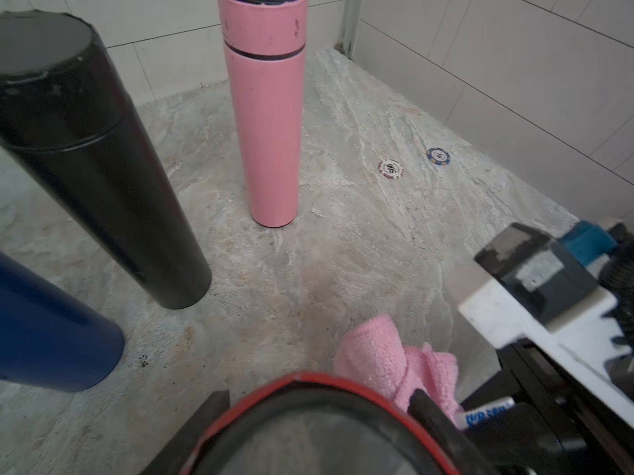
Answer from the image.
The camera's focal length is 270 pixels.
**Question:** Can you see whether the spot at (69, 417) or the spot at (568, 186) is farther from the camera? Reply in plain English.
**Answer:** Between the spot at (69, 417) and the spot at (568, 186), the object deeper in the scene is the spot at (568, 186).

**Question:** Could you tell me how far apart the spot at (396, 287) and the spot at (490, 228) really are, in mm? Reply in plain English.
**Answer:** From the spot at (396, 287) to the spot at (490, 228) it is 185 millimetres.

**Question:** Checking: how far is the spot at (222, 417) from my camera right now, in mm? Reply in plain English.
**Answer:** The spot at (222, 417) appears at a camera distance of 72 millimetres.

